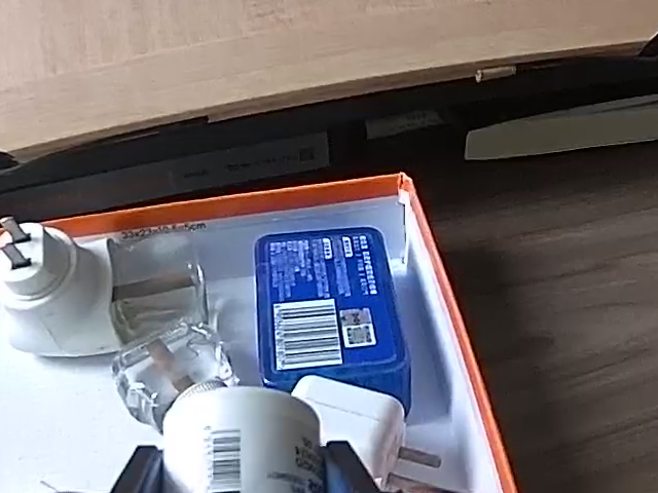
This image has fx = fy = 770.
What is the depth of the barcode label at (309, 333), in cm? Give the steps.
Real size ~ 2.5 cm
Edge pixels: (275, 337), (338, 331)
Size in pixels = sqrt((338 - 275)**2 + (337 - 331)**2) = 63 px
Depth = focal length * real size / size in pixels = 770 * 2.5 / 63 = 30.6 cm
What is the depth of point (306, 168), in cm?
43.4
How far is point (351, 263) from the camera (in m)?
0.32
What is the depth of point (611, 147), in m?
0.41
